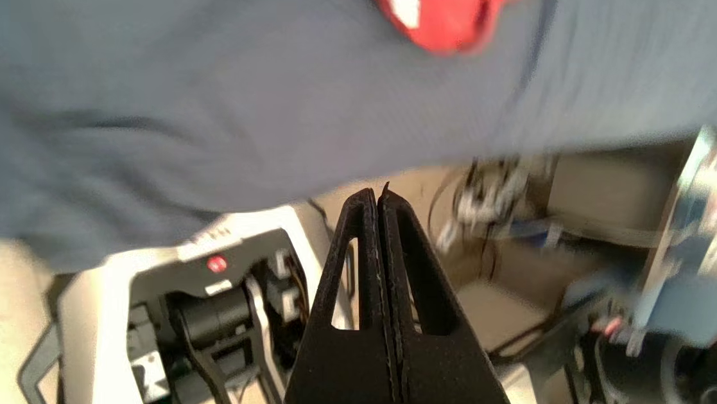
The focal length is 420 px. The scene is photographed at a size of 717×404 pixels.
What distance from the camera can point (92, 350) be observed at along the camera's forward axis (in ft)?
1.886

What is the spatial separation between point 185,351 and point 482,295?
0.918 m

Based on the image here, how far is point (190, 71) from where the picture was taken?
0.241 metres

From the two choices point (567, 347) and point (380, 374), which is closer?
point (380, 374)

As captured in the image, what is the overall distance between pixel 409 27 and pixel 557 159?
1.234 meters

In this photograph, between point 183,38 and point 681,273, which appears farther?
point 681,273

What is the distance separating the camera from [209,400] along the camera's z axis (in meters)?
0.759

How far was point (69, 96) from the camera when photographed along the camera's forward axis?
0.207 metres

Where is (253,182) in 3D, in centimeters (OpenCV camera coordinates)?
(-8.0, -1.5, 31.4)

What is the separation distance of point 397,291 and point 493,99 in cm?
37.3

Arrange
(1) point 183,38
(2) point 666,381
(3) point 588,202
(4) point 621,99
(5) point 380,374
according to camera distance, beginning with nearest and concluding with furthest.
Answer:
1. (5) point 380,374
2. (1) point 183,38
3. (2) point 666,381
4. (4) point 621,99
5. (3) point 588,202

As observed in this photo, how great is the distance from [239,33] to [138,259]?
1.521 feet

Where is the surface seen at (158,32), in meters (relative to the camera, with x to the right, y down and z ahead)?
(-0.108, -0.091, 0.222)

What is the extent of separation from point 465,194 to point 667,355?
856 millimetres

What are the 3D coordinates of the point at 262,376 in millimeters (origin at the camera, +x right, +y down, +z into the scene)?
(-190, 345, 805)

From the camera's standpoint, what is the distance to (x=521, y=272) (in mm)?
1455

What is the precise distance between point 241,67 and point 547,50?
325 millimetres

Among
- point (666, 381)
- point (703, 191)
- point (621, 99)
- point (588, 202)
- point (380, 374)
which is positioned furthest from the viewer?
point (588, 202)

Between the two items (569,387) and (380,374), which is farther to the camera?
(569,387)

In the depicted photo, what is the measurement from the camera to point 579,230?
4.501 feet

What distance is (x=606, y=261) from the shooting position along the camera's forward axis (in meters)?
1.338

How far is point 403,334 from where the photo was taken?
0.271 feet

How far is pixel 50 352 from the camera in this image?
0.569 meters
